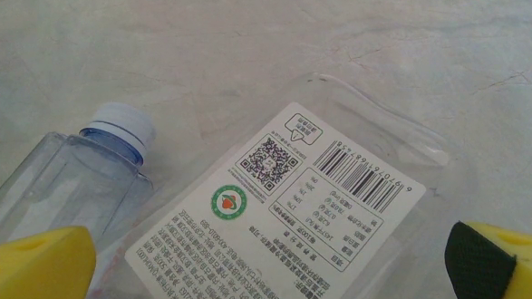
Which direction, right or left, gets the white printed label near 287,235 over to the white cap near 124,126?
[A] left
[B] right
[A] left
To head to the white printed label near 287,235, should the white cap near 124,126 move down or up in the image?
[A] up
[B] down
[B] down
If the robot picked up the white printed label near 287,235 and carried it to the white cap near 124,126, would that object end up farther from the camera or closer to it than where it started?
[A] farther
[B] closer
[A] farther
